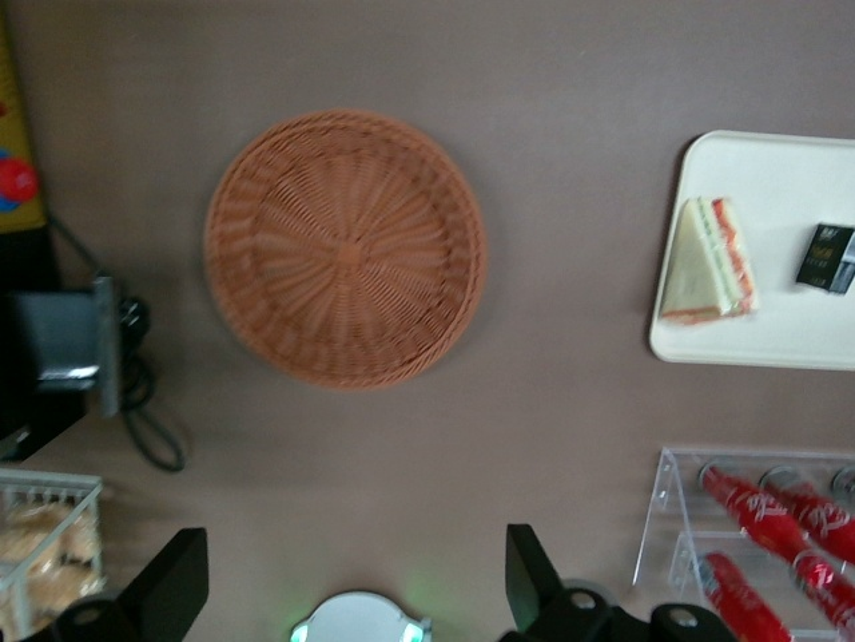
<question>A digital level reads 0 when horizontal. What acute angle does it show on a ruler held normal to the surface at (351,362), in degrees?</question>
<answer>45 degrees.</answer>
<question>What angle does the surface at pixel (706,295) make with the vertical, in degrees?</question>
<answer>7 degrees.</answer>
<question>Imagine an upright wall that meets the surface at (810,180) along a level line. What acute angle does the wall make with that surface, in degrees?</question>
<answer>90 degrees.</answer>
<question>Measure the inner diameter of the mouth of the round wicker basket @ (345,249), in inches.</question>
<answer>11in.</answer>
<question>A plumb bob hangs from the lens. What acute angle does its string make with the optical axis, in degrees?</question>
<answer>16 degrees.</answer>
